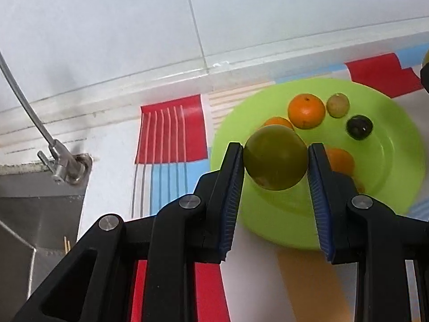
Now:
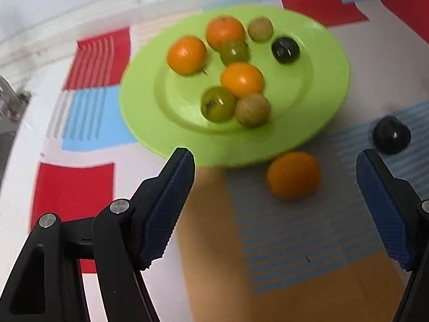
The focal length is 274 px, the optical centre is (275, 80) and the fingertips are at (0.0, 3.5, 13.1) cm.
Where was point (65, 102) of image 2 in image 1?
[142, 177]
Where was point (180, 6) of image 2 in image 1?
[251, 76]
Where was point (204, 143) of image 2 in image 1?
[302, 224]
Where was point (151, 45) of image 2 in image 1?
[231, 120]
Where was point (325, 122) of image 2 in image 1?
[411, 200]
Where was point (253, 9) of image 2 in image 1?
[326, 81]
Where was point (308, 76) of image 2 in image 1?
[389, 152]
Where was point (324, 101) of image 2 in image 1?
[406, 177]
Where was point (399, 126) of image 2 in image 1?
out of view
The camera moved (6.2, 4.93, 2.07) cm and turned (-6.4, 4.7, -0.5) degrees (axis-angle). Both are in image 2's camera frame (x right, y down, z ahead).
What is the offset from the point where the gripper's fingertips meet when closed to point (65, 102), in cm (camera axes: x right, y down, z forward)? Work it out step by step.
Same point in image 1: (142, 177)
Lens distortion: too large to triangulate
Estimated depth: about 22.7 cm
Right of the camera: about -22.2 cm
Down from the camera: about 2.3 cm
From the fingertips = (right, down, depth) - fingertips = (-22.2, 2.3, 22.7) - (0.0, 3.5, 13.1) = (-22.2, -1.2, 9.6) cm
If I closed now, would that point be between the fingertips? no
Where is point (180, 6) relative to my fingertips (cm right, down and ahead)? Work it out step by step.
Same point in image 1: (251, 76)
Lens distortion: too large to triangulate
Estimated depth: about 33.0 cm
Right of the camera: about -12.2 cm
Down from the camera: about -9.6 cm
From the fingertips = (right, down, depth) - fingertips = (-12.2, -9.6, 33.0) - (0.0, 3.5, 13.1) = (-12.2, -13.1, 19.9) cm
If I closed now, would that point be between the fingertips? no
